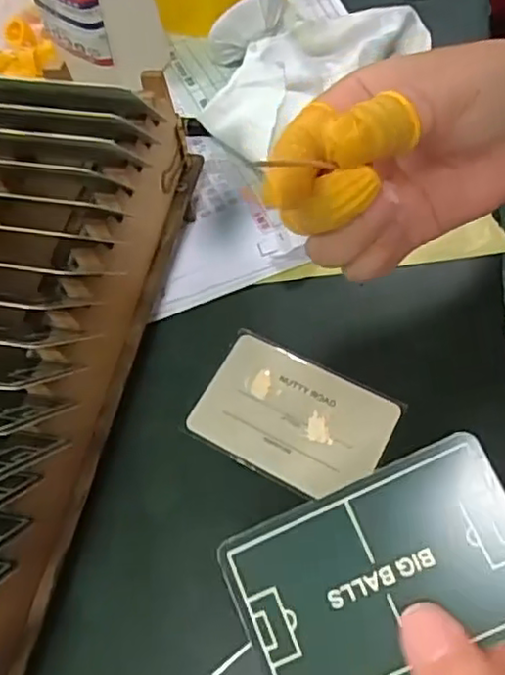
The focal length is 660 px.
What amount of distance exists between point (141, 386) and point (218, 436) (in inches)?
1.85

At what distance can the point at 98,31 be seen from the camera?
1.161ft

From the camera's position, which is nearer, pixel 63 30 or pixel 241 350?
pixel 241 350

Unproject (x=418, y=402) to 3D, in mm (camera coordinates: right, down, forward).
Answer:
(75, 29, 297)

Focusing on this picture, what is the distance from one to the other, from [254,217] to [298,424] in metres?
0.118

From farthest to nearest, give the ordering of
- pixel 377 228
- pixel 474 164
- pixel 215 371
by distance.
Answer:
pixel 215 371
pixel 474 164
pixel 377 228

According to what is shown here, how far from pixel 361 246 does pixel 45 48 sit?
28.7 cm

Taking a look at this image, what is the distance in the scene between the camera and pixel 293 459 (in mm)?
292

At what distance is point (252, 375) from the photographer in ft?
1.024

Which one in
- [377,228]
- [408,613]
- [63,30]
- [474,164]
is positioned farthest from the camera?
[63,30]

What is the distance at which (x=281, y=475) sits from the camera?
29.0cm

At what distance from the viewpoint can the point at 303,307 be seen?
0.327 metres

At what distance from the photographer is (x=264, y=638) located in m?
0.197

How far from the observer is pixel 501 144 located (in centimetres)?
24.5

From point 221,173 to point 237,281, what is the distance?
73 millimetres

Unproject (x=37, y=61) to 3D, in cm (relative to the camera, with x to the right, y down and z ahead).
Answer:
(-13.6, -17.5, 41.0)

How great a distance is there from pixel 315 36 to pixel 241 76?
0.067m

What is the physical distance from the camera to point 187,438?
11.94 inches

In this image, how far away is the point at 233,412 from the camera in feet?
1.005

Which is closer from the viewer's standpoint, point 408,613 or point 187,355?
point 408,613

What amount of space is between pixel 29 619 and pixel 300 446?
12.5 cm

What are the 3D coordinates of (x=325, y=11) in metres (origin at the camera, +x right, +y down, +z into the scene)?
(0.048, -0.216, 0.419)
